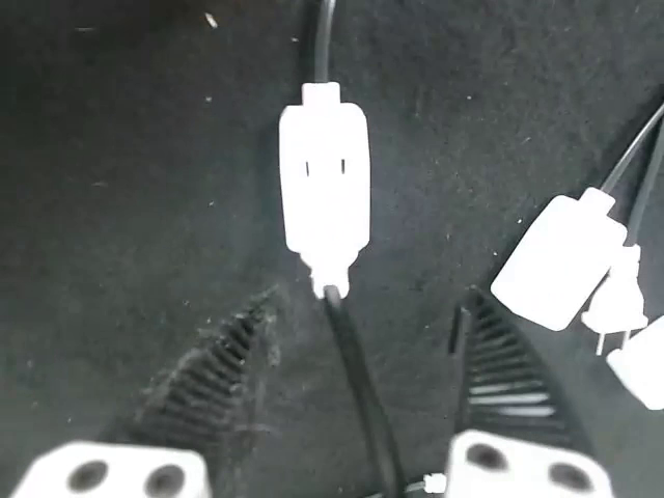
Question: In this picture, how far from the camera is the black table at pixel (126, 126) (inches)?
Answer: That's 6.4 inches.

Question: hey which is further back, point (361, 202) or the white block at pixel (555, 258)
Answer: The white block at pixel (555, 258), by depth.

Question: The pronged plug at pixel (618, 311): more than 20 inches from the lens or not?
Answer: Nope.

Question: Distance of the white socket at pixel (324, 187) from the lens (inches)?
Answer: The white socket at pixel (324, 187) sits about 6.0 inches away.

